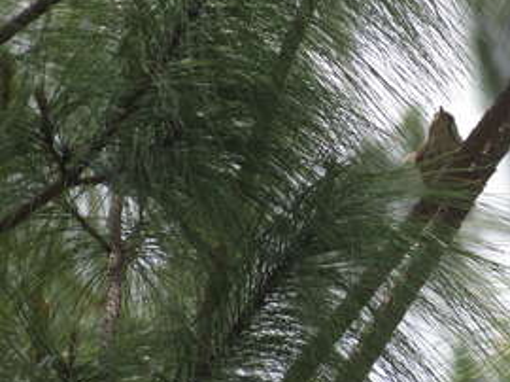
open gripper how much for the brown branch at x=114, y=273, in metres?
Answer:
About 0.016 metres.
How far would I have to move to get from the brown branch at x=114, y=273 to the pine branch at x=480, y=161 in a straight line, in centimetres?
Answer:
About 56.2 centimetres.
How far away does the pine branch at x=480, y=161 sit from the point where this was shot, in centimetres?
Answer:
About 316.1 centimetres.
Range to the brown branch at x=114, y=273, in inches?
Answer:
About 109.0 inches.
